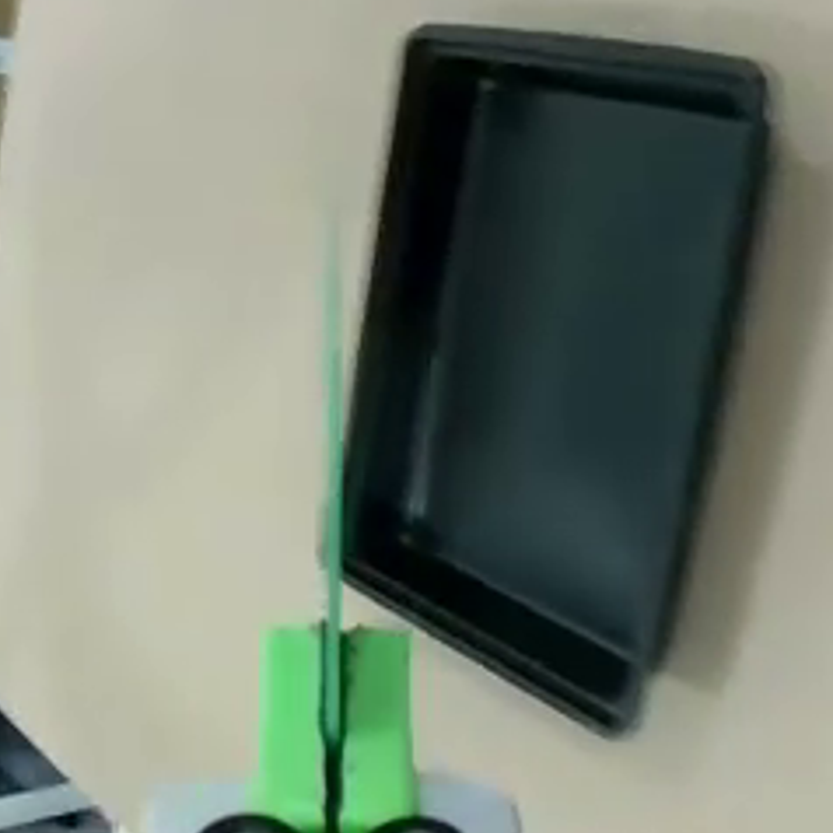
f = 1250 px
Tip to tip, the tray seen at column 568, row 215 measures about 19.0 centimeters.
